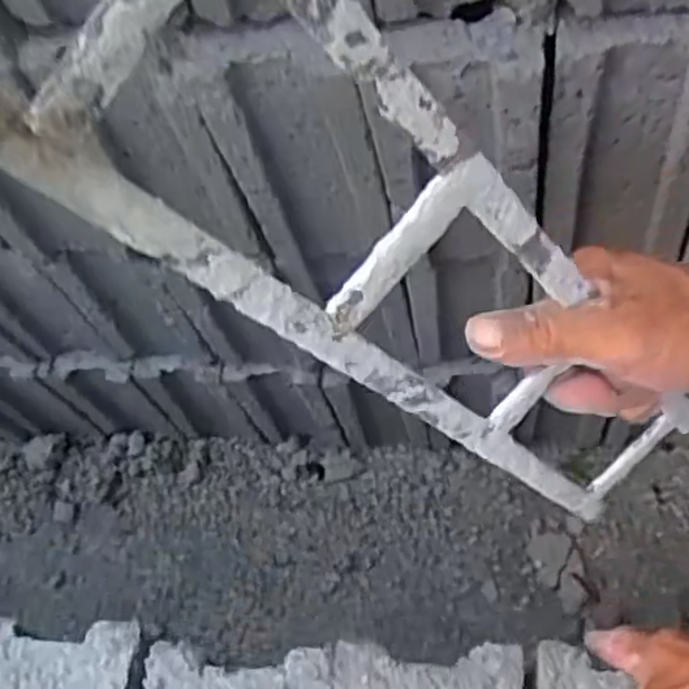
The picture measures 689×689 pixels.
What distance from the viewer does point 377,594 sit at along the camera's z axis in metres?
0.872

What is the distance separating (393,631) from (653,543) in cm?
29.6

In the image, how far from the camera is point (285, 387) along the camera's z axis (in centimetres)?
82.1

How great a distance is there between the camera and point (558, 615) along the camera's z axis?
822 mm

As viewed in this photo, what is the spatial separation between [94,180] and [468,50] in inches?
10.56

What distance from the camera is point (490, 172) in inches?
10.09

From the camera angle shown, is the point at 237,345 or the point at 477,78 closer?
the point at 477,78

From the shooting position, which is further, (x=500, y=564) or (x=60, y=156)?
(x=500, y=564)

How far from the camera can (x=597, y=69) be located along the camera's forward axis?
0.392 metres

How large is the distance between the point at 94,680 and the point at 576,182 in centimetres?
38.4

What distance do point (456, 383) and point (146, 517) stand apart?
0.423m

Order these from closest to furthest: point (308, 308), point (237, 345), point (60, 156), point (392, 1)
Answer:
point (60, 156), point (308, 308), point (392, 1), point (237, 345)

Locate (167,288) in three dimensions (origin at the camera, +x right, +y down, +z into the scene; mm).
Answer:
(-144, -47, 665)

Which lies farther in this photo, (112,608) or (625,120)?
(112,608)

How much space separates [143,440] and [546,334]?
2.482 feet

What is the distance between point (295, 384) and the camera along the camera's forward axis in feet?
2.600

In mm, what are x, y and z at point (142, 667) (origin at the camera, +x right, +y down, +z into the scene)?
(-104, 168, 433)

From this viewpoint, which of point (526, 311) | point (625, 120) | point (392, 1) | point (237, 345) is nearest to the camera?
point (526, 311)

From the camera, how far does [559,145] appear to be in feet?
1.465

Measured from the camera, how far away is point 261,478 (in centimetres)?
94.8

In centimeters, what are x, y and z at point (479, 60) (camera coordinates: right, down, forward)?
(7.0, -14.7, 40.0)

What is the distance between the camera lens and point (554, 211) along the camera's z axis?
49.1 centimetres

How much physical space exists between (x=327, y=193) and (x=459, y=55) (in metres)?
0.154
